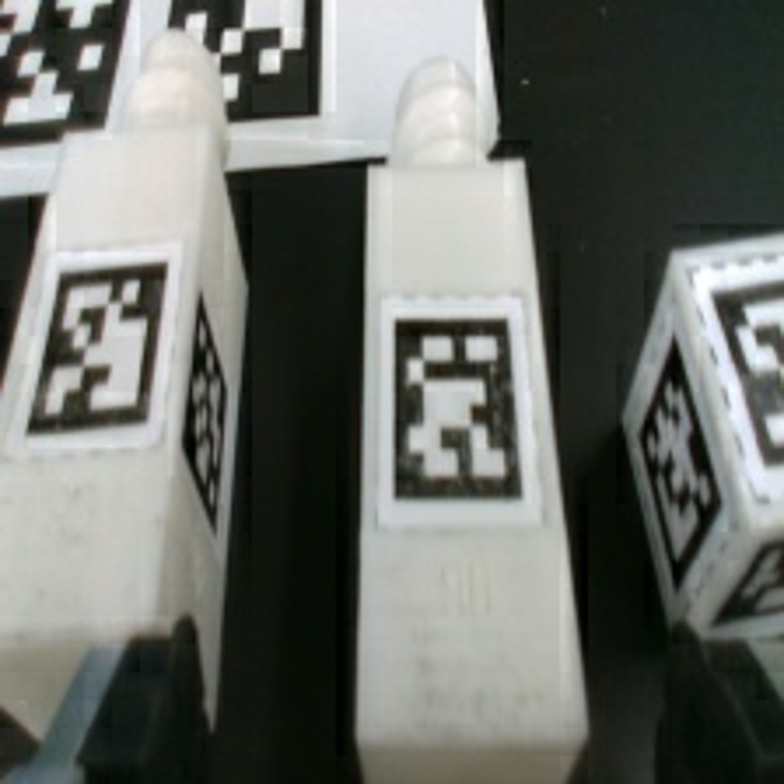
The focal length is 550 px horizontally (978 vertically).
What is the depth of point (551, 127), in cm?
15.4
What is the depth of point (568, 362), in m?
0.128
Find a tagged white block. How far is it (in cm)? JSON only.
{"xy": [470, 666], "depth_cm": 7.4}
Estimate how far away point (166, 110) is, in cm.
11.6
